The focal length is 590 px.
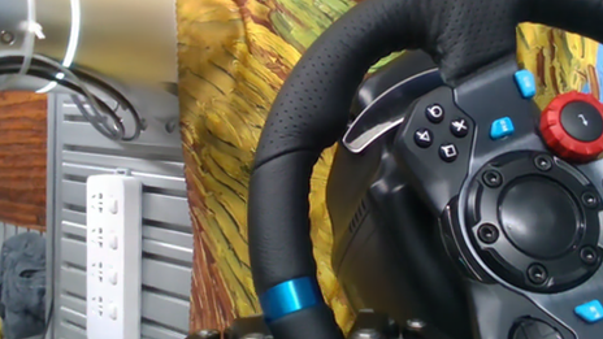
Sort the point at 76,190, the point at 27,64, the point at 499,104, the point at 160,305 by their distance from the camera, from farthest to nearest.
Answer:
the point at 76,190, the point at 160,305, the point at 27,64, the point at 499,104

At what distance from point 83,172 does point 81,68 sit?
0.265 metres

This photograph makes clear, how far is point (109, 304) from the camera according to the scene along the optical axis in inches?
27.40

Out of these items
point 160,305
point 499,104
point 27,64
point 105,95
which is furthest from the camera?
point 160,305

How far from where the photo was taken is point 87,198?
28.02 inches

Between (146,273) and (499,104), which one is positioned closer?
(499,104)

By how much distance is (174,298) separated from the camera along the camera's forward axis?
2.224 ft

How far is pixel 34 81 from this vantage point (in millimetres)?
511

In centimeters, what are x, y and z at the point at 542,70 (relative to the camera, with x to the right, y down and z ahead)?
(17.3, -7.1, 41.6)

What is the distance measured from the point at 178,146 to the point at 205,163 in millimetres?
93

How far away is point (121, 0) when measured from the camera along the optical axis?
54.2 cm

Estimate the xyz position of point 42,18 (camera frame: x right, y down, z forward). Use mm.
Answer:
(-209, -122, 482)

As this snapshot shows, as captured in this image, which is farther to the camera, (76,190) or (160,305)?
(76,190)

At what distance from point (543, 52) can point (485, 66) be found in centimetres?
24.8

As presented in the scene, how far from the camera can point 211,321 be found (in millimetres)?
614

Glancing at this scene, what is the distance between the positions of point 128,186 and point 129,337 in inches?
6.89

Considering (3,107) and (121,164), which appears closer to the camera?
(121,164)

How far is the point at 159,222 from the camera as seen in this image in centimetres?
68.7

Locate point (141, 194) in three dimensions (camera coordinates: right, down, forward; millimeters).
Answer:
(-188, 29, 698)

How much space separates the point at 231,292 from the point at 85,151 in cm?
30.3

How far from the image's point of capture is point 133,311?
2.284ft

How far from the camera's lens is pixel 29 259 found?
94.2cm

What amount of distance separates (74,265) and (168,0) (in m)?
0.388
